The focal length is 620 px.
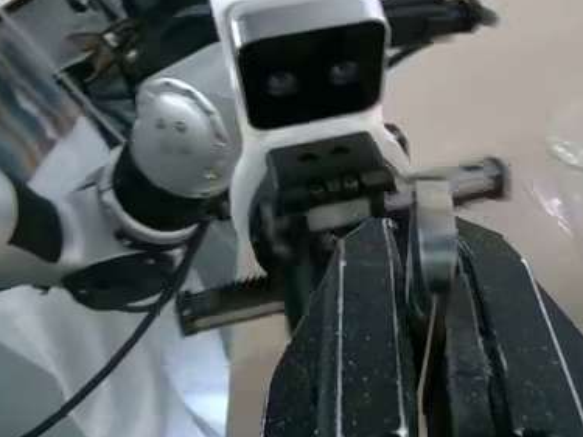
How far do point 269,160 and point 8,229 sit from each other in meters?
0.19

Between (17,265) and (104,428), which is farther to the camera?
(104,428)

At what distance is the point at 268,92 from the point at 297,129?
0.02 meters

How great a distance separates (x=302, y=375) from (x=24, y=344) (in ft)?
2.69

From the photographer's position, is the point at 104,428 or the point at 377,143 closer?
the point at 377,143

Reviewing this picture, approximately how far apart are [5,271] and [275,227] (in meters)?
0.21

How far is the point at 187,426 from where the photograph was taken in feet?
3.16

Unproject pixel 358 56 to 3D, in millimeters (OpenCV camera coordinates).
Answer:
(19, -46, 170)

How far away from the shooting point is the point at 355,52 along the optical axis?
16.9 centimetres

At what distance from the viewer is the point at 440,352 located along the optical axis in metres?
0.07

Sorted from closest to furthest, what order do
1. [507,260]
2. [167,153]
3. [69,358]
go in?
[507,260], [167,153], [69,358]

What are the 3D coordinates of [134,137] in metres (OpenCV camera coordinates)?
(-0.078, -0.041, 0.314)

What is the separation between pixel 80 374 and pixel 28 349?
0.229ft

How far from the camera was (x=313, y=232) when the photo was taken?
6.94 inches

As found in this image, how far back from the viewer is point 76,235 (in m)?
0.35

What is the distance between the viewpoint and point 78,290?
1.175ft

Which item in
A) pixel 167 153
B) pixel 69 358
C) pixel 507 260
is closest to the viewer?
pixel 507 260

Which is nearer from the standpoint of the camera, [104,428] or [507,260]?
[507,260]

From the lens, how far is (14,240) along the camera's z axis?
1.070 feet

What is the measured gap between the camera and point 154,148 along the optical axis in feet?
0.99

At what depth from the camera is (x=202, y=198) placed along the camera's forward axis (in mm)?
321

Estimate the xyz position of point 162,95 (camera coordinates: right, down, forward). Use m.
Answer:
(-0.059, -0.057, 0.286)

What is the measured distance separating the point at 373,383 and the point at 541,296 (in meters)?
0.02
